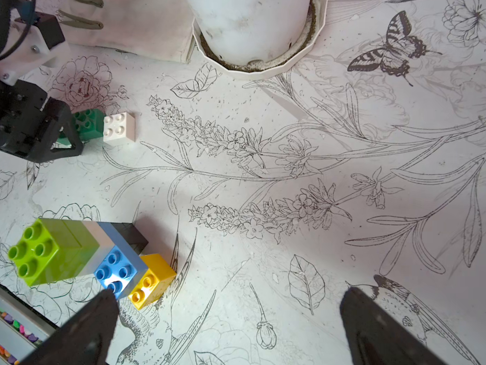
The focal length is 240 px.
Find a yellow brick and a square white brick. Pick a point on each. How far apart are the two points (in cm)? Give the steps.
Yellow brick: at (151, 287), depth ≈ 22.0 cm
Square white brick: at (119, 124), depth ≈ 29.5 cm
Gap across the image ≈ 16.8 cm
Depth gap = 29.5 - 22.0 = 7.5 cm
Total distance = √(gap across the image² + depth gap²) = √(16.8² + 7.5²) = 18.4 cm
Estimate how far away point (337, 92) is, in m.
0.266
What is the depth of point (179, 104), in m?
0.306
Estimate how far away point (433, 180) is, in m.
0.227
